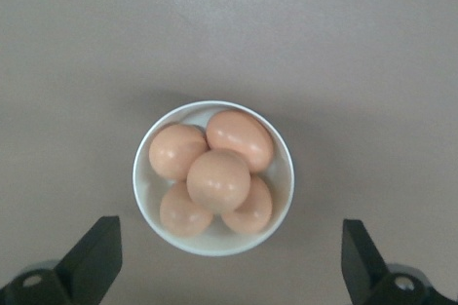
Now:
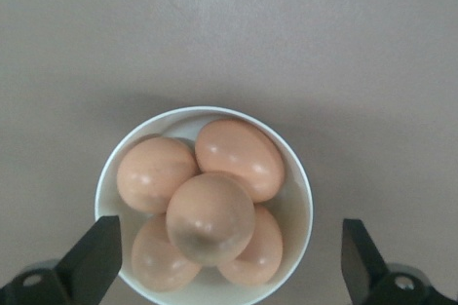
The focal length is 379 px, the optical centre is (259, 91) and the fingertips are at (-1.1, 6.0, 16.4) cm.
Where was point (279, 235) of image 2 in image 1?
[269, 196]
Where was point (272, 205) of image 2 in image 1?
[264, 174]
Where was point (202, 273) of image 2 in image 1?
[212, 223]
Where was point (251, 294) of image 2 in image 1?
[247, 239]
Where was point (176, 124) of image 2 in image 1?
[190, 114]
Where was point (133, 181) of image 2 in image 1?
[161, 156]
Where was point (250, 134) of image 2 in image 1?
[248, 122]
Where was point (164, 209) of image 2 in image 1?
[184, 176]
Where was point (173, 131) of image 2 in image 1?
[189, 119]
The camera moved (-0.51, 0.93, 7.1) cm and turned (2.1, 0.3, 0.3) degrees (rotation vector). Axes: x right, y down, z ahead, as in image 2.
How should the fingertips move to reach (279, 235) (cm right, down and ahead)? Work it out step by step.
Match in image 1: (269, 196)
Lens distortion: small
With the camera's turn undone = (269, 196) rotated by (-2.1, -0.3, -0.3) degrees = (268, 211)
Disparity in y = 211 - 235 = -24 px
Pixels from centre = 211 - 91 = 120 px
Depth = (focal length * move down - pixels from centre * move ahead) / disparity = (379 * 0.93 - 120 * 7.1) / (-24) = (352.47 - 852) / (-24) = -499.53 / (-24) = 20.8 cm
Right of the camera = (x - centre x) * depth / focal length = (279 - 259) * 20.8 / 379 = 1.1 cm
Down from the camera = (y - centre y) * depth / focal length = (235 - 91) * 20.8 / 379 = 7.9 cm
From the fingertips = (right, down, depth) - fingertips = (1.1, 7.9, 20.8) - (-1.1, 6.0, 16.4) = (2.2, 1.9, 4.4) cm
Would the fingertips close on that exact spot? no
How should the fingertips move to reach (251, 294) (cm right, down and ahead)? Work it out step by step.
Match in image 1: (247, 239)
Lens distortion: small
With the camera's turn undone = (247, 239) rotated by (-2.1, -0.3, -0.3) degrees = (246, 255)
Disparity in y = 255 - 294 = -39 px
Pixels from centre = 255 - 91 = 164 px
Depth = (focal length * move down - pixels from centre * move ahead) / disparity = (379 * 0.93 - 164 * 7.1) / (-39) = (352.47 - 1164.4) / (-39) = -811.93 / (-39) = 20.8 cm
Right of the camera = (x - centre x) * depth / focal length = (251 - 259) * 20.8 / 379 = -0.4 cm
Down from the camera = (y - centre y) * depth / focal length = (294 - 91) * 20.8 / 379 = 11.1 cm
From the fingertips = (right, down, depth) - fingertips = (-0.4, 11.1, 20.8) - (-1.1, 6.0, 16.4) = (0.7, 5.1, 4.4) cm
Would the fingertips close on that exact spot? no
